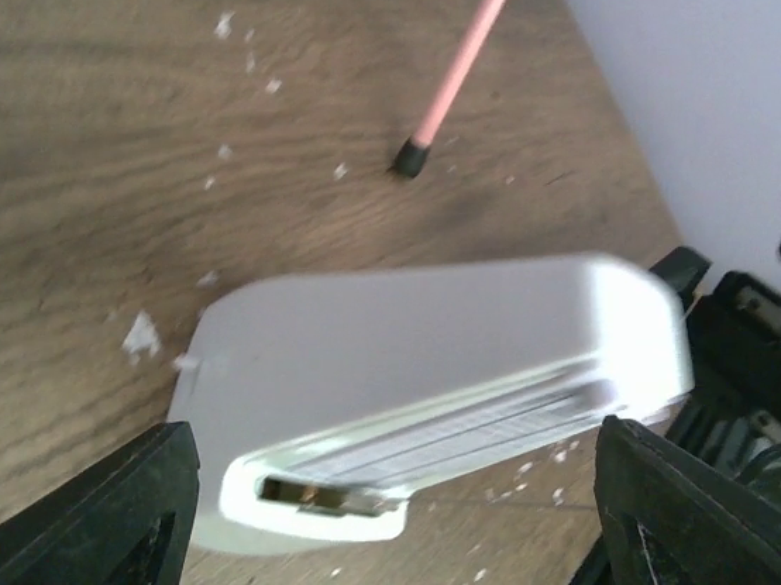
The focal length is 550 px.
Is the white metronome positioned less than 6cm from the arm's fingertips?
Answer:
no
